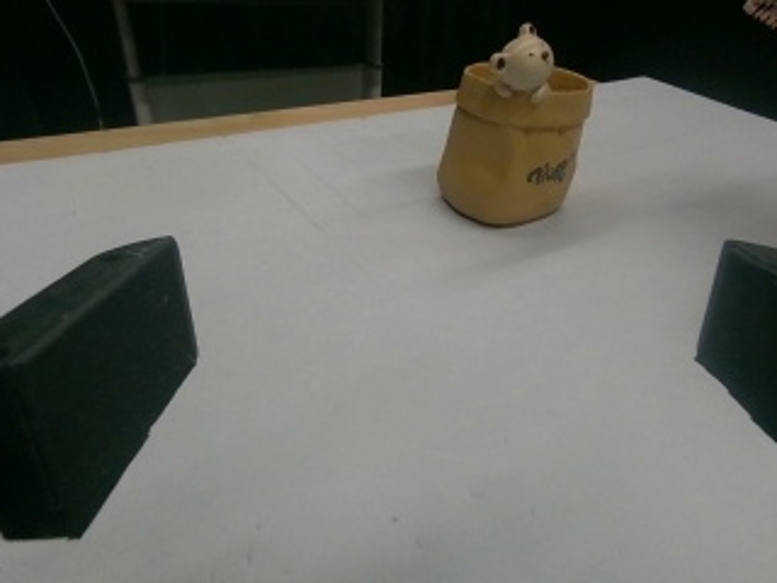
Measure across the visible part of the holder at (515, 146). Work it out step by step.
True size ≈ 7.3 cm
Edges: (450, 129), (573, 158)
Apparent size = √((573 - 450)² + (158 - 129)²) = 126 px
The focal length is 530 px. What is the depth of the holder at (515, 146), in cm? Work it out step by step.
Distance = focal length · true size / apparent size = 530 · 7.3 / 126 = 30.7 cm
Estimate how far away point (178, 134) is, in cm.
43.1
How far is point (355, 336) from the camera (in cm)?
22.3
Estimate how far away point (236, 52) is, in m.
1.56
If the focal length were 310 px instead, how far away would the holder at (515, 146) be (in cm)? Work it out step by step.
Distance = focal length · true size / apparent size = 310 · 7.3 / 126 = 18.0 cm
